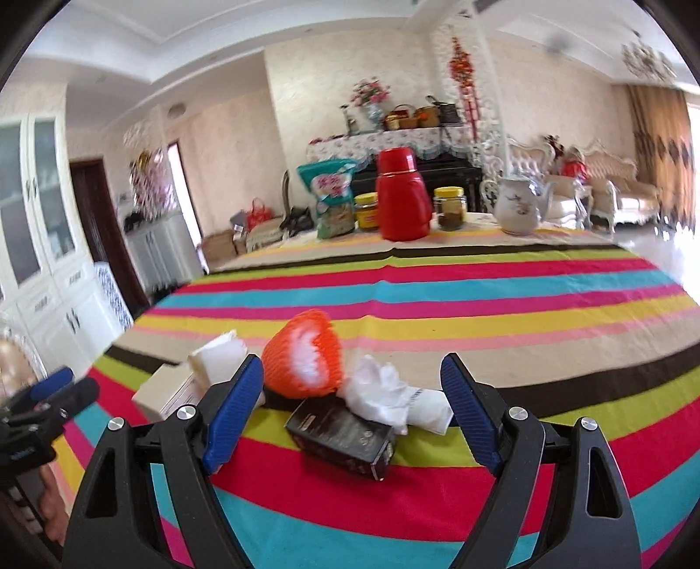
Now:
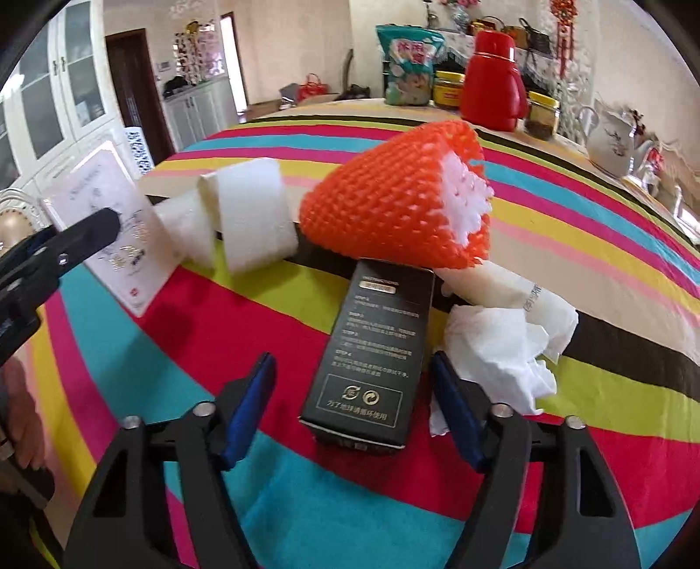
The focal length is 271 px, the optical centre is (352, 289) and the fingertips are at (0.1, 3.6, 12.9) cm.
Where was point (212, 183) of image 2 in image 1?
[200, 360]
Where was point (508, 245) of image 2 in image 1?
[412, 360]
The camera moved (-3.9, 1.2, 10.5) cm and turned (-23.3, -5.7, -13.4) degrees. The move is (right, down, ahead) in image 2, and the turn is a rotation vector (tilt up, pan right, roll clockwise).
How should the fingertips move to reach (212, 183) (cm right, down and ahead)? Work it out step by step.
Match in image 1: (200, 360)
Lens distortion: too large to triangulate
Depth by eye ≈ 18.0 cm
Right of the camera ≈ -10.9 cm
Down from the camera ≈ -8.3 cm
From the fingertips = (right, down, depth) − fingertips = (-10.9, -8.3, 18.0) − (0.1, 3.6, 12.9) = (-11.0, -11.9, 5.1) cm
Is that point where the fingertips would close? no
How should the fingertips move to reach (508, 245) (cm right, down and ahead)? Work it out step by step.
Match in image 1: (412, 360)
Lens distortion: too large to triangulate
Depth by eye ≈ 19.6 cm
Right of the camera ≈ 13.0 cm
Down from the camera ≈ -3.7 cm
From the fingertips = (right, down, depth) − fingertips = (13.0, -3.7, 19.6) − (0.1, 3.6, 12.9) = (12.9, -7.3, 6.7) cm
Is that point where the fingertips would close? no
